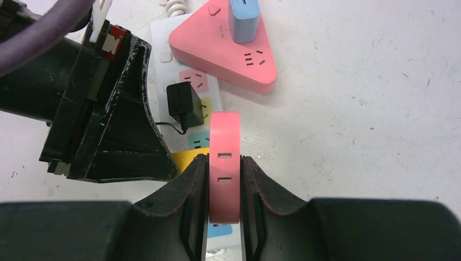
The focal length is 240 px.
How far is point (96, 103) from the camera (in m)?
0.15
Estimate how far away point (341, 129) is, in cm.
30.2
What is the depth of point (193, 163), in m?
0.12
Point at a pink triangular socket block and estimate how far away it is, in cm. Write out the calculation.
Pixel: (205, 49)
Edges: (183, 22), (272, 58)
Size in pixels = √((272 - 183)² + (58 - 22)²) = 96 px
Real size ≈ 11.5 cm
Distance from the camera = focal length · real size / size in pixels = 240 · 11.5 / 96 = 28.8 cm
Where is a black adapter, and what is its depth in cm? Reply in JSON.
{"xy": [185, 103], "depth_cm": 23.9}
